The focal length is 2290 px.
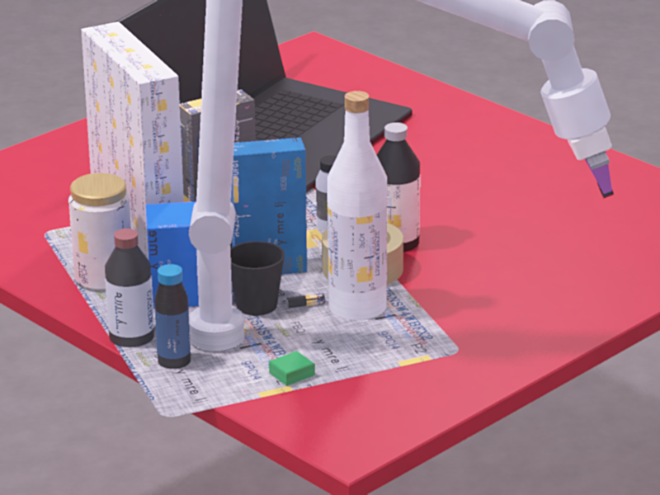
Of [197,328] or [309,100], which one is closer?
[197,328]

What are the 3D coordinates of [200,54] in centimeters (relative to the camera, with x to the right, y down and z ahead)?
(-19.5, -29.1, 346.0)

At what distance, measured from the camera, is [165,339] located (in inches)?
112.43

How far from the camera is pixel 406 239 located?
3.135m

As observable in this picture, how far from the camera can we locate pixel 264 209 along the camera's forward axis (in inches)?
119.59

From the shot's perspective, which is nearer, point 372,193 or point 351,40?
point 372,193

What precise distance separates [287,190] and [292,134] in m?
0.432

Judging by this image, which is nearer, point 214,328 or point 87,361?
point 214,328

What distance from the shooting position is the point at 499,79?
5499 mm

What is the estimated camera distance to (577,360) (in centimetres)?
289.2

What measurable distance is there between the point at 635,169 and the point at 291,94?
0.566 m

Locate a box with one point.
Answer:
[271,197]

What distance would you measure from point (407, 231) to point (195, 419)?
1.148 meters

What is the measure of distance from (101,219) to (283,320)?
0.897 feet

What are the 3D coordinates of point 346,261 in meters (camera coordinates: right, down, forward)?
(0.021, 0.017, 2.942)

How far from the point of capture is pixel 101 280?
3.041 meters

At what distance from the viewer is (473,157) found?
3402mm

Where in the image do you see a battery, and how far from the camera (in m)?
(305, 300), 3.004 m

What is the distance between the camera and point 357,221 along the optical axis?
291.2cm
